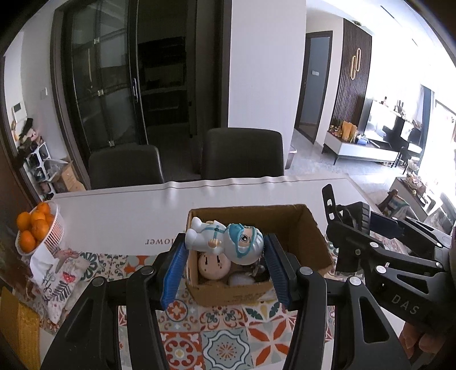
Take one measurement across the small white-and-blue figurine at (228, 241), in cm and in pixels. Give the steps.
True size ≈ 5.0 cm
Edge pixels: (186, 232), (262, 249)
Apparent size = sqrt((262 - 186)^2 + (249 - 232)^2) = 78 px
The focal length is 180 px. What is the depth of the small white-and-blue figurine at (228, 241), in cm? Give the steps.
Depth = focal length * true size / apparent size = 180 * 5.0 / 78 = 11.5 cm
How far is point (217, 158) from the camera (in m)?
0.792
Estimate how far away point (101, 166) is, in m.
0.619
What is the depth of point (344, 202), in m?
0.575
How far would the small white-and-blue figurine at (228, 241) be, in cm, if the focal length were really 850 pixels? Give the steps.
Depth = focal length * true size / apparent size = 850 * 5.0 / 78 = 54.5 cm
